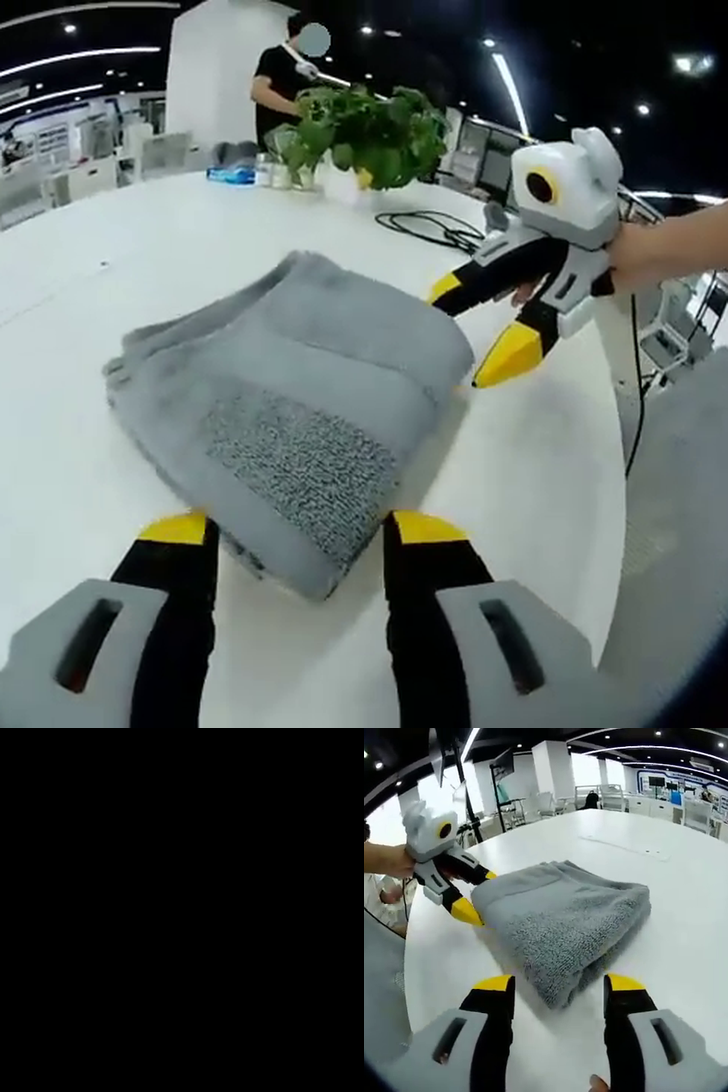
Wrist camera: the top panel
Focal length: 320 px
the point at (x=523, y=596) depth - 2.2 in.
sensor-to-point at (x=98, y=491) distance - 4.5 in.
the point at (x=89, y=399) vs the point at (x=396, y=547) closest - The point at (x=396, y=547).
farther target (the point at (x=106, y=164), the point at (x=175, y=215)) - The point at (x=106, y=164).
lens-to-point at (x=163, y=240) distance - 13.8 in.
